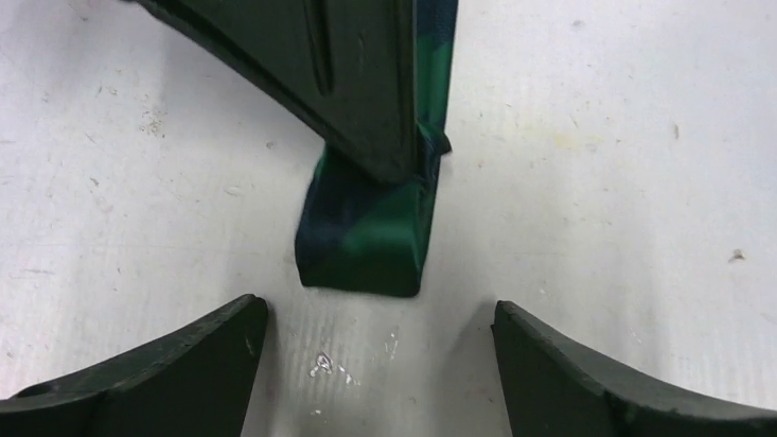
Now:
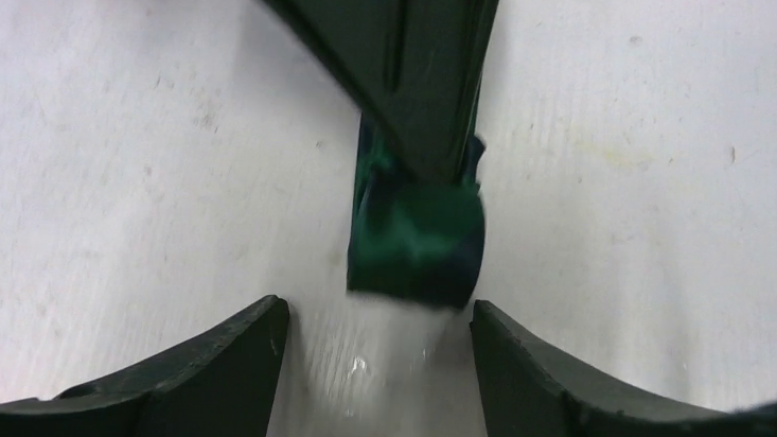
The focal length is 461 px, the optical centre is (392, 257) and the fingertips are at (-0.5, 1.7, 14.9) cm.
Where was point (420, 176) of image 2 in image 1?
[371, 172]
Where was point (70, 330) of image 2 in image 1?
[23, 350]
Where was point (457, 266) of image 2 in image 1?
[410, 260]
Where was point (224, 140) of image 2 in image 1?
[171, 146]
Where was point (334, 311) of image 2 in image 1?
[294, 310]
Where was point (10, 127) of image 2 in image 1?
out of view
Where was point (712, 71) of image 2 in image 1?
[653, 51]
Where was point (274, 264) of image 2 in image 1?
[231, 268]
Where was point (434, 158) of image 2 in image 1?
[385, 152]
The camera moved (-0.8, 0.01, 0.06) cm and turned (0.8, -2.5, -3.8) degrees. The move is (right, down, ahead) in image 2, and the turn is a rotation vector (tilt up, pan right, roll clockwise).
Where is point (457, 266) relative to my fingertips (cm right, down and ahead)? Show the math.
Match in image 1: (410, 260)
Lens distortion: small
Corrected for the turn = (410, 260) rotated by (-0.8, 2.5, 3.8) degrees = (430, 268)
Disparity in x = 430 - 457 = -27 px
Pixels from centre = 430 - 392 = 38 px
Depth = (focal length × move right - pixels from centre × move ahead) / disparity = (461 × (-0.8) - 38 × 0.06) / (-27) = (-368.8 - 2.28) / (-27) = -371.08 / (-27) = 13.7 cm
Right of the camera = (x - centre x) × depth / focal length = (457 - 392) × 13.7 / 461 = 1.9 cm
Down from the camera = (y - centre y) × depth / focal length = (266 - 257) × 13.7 / 461 = 0.3 cm
From the fingertips = (right, down, depth) - fingertips = (1.9, 0.3, 13.7) - (-0.5, 1.7, 14.9) = (2.4, -1.4, -1.2) cm
Between the fingers? no
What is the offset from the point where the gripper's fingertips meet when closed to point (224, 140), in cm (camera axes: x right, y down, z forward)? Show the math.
Match in image 1: (171, 146)
Lens distortion: small
Corrected for the turn = (171, 146) rotated by (-0.8, 2.5, 3.8) degrees = (203, 141)
Disparity in x = 203 - 224 = -21 px
Pixels from centre = 203 - 392 = -189 px
Depth = (focal length × move right - pixels from centre × move ahead) / disparity = (461 × (-0.8) - (-189) × 0.06) / (-21) = (-368.8 - (-11.34)) / (-21) = -357.46 / (-21) = 17.0 cm
Right of the camera = (x - centre x) × depth / focal length = (224 - 392) × 17.0 / 461 = -6.2 cm
Down from the camera = (y - centre y) × depth / focal length = (140 - 257) × 17.0 / 461 = -4.3 cm
From the fingertips = (right, down, depth) - fingertips = (-6.2, -4.3, 17.0) - (-0.5, 1.7, 14.9) = (-5.7, -6.0, 2.1) cm
Between the fingers? no
